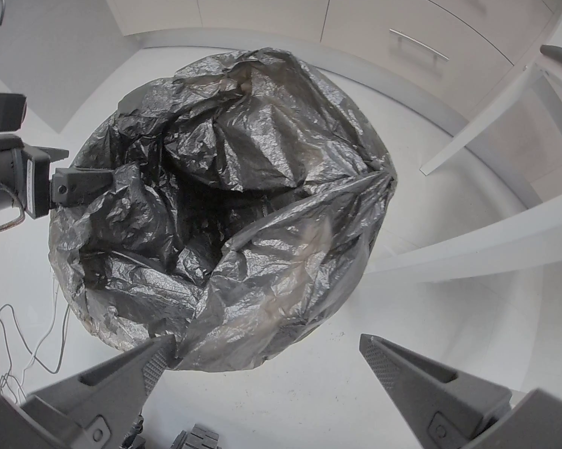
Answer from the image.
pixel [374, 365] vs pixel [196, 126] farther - pixel [196, 126]
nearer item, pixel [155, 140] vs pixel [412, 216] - pixel [155, 140]
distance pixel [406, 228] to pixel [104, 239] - 20.3in
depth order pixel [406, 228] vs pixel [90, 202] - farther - pixel [406, 228]
